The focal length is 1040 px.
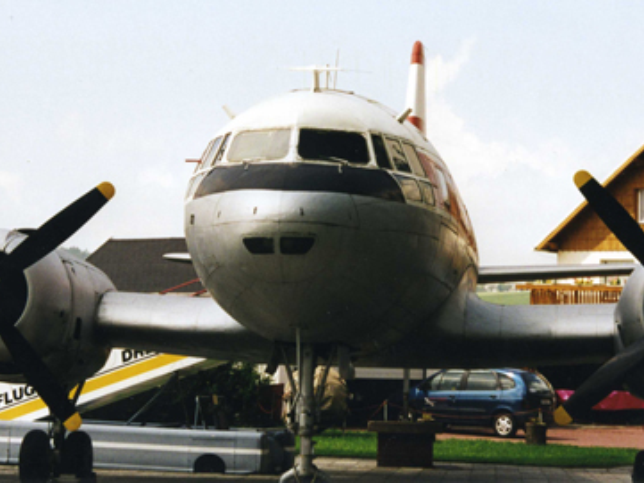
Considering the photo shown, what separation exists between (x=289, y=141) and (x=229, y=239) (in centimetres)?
127

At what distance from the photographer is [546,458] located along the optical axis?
64.9ft

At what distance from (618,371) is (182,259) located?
19.5ft

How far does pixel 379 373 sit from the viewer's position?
3256 centimetres

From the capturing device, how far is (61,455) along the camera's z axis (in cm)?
1288

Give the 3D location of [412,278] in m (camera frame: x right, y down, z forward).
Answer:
(0.86, 0.36, 9.93)

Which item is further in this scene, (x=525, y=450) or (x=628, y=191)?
(x=628, y=191)

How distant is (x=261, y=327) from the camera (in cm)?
992

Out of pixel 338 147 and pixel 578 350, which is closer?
pixel 338 147

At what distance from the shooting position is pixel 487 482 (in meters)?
15.0

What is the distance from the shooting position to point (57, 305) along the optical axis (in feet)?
40.0

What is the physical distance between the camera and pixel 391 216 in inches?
367

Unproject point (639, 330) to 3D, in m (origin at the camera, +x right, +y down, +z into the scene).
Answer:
(3.35, 0.94, 11.15)

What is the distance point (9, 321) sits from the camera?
11.6 meters

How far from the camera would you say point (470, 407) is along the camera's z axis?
2828 cm

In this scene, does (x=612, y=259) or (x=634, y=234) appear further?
(x=612, y=259)

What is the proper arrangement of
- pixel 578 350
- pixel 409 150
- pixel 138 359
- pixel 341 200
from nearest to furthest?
pixel 341 200, pixel 409 150, pixel 578 350, pixel 138 359

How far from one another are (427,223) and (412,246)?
0.40m

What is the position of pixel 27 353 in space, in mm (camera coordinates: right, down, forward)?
(-3287, 1255, 11530)

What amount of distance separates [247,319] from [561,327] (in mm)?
4357

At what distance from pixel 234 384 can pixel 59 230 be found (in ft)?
50.6

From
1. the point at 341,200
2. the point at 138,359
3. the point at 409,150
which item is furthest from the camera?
the point at 138,359

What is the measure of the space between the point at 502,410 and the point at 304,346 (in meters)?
18.7
